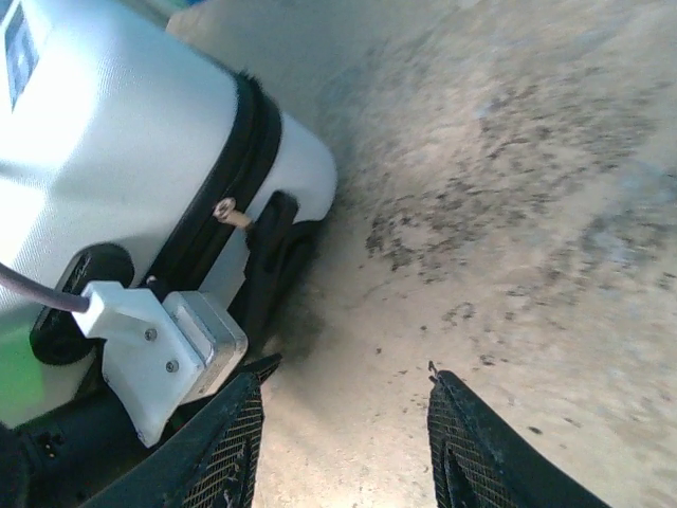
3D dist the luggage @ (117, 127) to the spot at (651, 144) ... 0.277m
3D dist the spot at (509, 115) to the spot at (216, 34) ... 0.485m
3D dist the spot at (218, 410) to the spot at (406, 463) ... 0.215m
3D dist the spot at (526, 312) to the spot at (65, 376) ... 0.276m
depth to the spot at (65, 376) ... 0.250m
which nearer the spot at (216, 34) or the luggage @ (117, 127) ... The luggage @ (117, 127)
